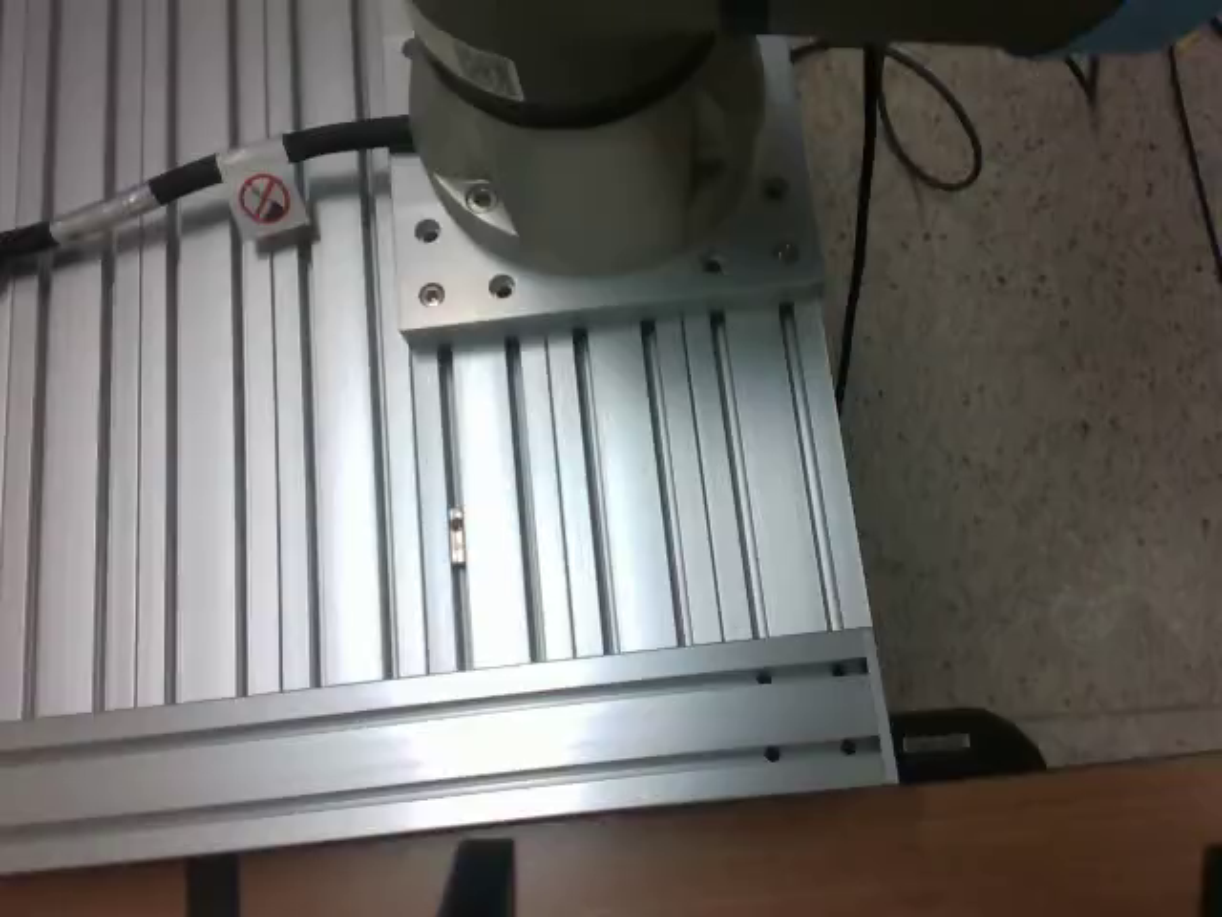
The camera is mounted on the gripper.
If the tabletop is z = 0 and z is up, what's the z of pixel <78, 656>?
About 0 mm.
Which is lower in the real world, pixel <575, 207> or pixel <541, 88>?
Pixel <575, 207>.
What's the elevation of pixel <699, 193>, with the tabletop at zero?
About 48 mm.
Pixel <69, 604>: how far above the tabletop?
About 0 mm.
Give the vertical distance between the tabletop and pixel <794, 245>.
About 19 mm.
